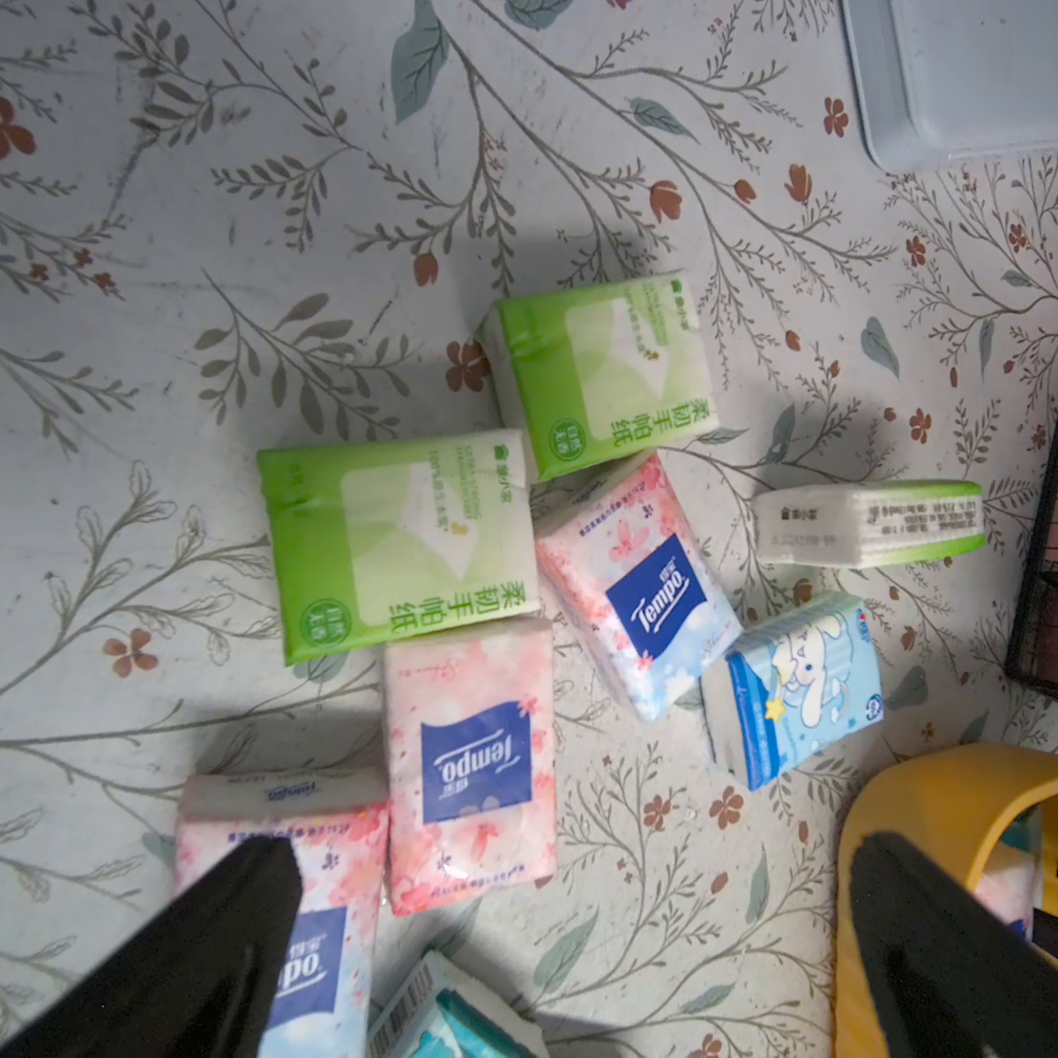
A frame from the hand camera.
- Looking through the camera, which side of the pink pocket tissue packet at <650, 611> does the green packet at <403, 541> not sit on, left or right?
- Right.
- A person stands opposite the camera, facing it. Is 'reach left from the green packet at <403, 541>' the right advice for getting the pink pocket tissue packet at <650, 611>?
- Yes.
